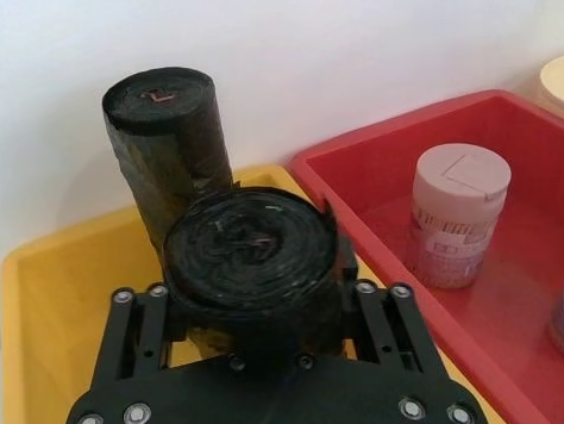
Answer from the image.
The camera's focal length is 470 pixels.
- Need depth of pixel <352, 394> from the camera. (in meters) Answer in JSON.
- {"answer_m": 0.108}
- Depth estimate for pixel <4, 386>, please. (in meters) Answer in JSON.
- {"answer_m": 0.199}
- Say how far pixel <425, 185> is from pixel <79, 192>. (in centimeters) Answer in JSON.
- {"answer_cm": 20.5}
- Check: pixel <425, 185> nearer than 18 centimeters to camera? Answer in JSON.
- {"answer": false}
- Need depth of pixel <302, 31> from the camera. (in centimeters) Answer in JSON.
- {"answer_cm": 27.4}
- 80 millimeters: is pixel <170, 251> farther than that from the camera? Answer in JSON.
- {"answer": true}
